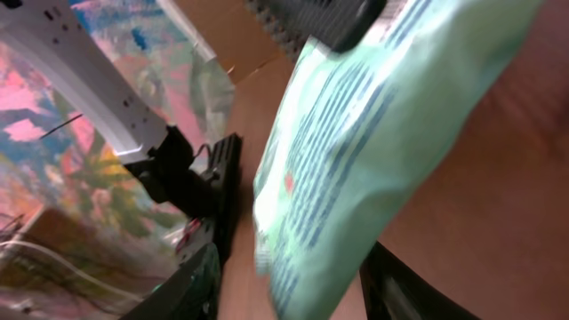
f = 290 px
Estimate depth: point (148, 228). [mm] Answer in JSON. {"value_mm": 1415}
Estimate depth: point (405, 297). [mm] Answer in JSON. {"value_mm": 60}
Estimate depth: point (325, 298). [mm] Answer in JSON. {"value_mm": 67}
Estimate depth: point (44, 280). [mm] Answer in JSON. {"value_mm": 1286}
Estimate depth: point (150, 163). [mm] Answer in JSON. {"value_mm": 374}
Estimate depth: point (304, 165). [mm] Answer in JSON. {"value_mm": 67}
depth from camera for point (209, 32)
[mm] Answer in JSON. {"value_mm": 864}
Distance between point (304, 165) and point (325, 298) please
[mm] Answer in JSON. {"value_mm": 31}
